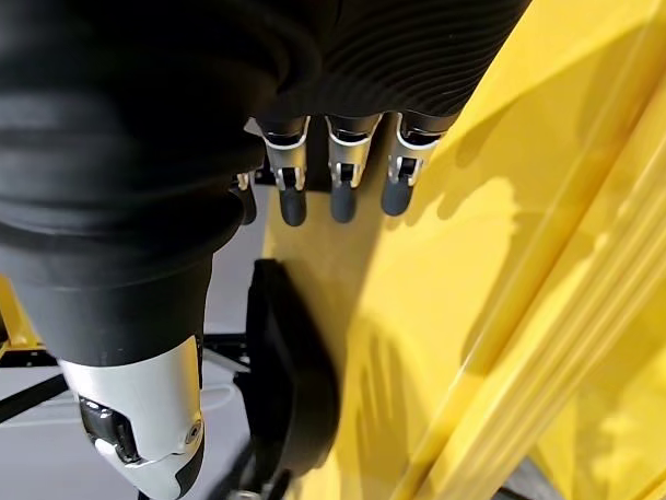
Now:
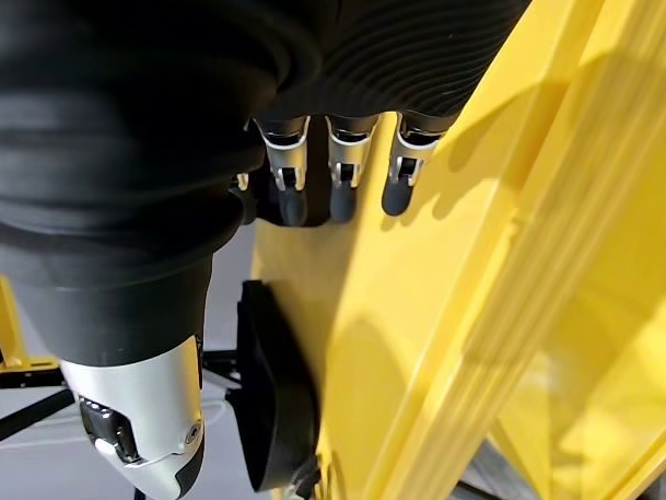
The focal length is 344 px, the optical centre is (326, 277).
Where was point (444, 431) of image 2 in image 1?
[496, 434]
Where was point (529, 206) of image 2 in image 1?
[646, 152]
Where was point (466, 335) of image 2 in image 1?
[539, 321]
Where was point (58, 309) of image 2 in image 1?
on the gripper
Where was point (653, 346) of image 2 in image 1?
out of view
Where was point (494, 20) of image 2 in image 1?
on the gripper
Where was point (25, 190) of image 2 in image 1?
on the gripper
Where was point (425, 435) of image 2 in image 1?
[474, 439]
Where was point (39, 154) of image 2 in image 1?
on the gripper
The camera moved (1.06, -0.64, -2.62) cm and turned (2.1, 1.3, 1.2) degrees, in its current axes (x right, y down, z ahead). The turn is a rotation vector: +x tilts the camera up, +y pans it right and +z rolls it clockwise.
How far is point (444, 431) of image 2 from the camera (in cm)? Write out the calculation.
Match in image 1: (496, 434)
Lens distortion: small
Without the rotation = (496, 434) rotated by (-2.1, -1.3, -1.2) degrees = (493, 444)
Disparity in x = 493 - 444 = 49 px
Pixels from centre = 493 - 326 = 167 px
Depth = (focal length * move right - pixels from centre * move ahead) / disparity = (344 * 1.06 - 167 * (-2.62)) / 49 = (364.64 - (-437.54)) / 49 = 802.18 / 49 = 16.4 cm
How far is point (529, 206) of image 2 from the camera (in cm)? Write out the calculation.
Match in image 1: (646, 152)
Lens distortion: small
Without the rotation = (646, 152) rotated by (-2.1, -1.3, -1.2) degrees = (625, 162)
Disparity in x = 625 - 529 = 96 px
Pixels from centre = 625 - 326 = 299 px
Depth = (focal length * move right - pixels from centre * move ahead) / disparity = (344 * 1.06 - 299 * (-2.62)) / 96 = (364.64 - (-783.38)) / 96 = 1148.02 / 96 = 12.0 cm
